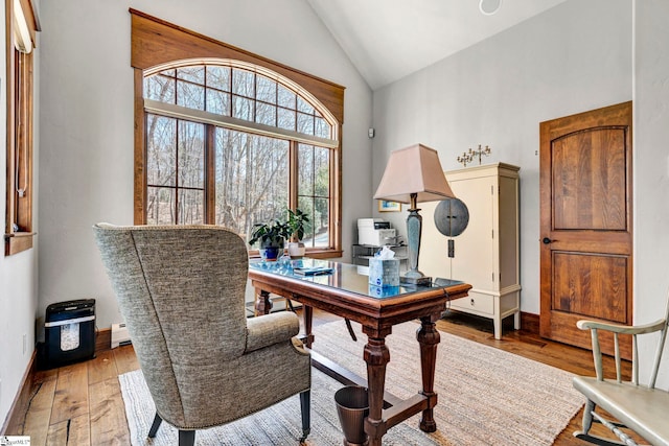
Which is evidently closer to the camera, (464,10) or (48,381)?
(48,381)

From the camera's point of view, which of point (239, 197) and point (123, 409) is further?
point (239, 197)

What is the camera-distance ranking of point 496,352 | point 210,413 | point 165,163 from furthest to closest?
point 165,163, point 496,352, point 210,413

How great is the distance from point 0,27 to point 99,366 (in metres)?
2.27

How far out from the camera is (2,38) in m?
1.57

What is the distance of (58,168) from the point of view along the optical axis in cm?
271

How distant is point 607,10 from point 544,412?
338cm

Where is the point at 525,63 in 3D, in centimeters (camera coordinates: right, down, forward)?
(199, -167, 342)

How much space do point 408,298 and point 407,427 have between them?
845 millimetres

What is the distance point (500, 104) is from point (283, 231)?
2811 millimetres

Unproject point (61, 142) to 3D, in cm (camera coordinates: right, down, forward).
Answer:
(-226, -67, 272)

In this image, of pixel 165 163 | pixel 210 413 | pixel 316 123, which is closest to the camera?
pixel 210 413

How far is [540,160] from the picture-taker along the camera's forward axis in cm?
321

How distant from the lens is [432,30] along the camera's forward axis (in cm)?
385

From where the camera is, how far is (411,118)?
4555 millimetres

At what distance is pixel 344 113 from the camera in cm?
475

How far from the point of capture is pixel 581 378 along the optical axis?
4.65 ft

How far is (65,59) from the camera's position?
2.74 m

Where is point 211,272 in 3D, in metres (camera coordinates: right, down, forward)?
(-0.44, 0.18, 1.18)

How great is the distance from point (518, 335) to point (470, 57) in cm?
314

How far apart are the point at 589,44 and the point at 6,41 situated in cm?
426

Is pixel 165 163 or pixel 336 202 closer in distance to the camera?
pixel 165 163

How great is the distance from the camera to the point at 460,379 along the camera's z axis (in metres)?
2.28
